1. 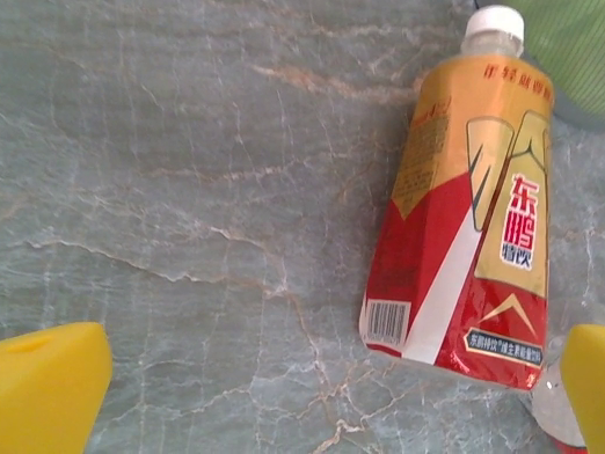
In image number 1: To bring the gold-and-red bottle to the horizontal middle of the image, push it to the left.
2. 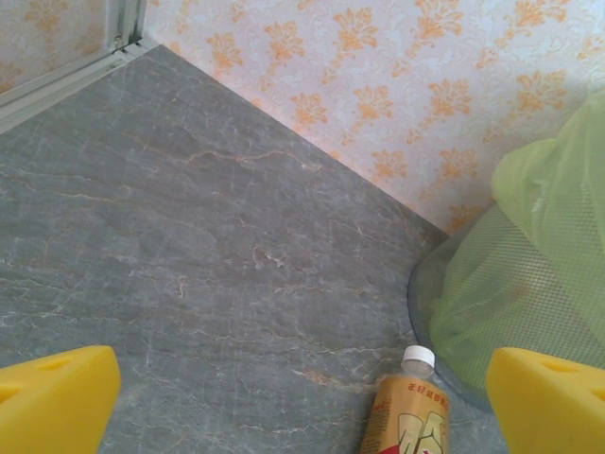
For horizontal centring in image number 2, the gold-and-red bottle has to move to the left.
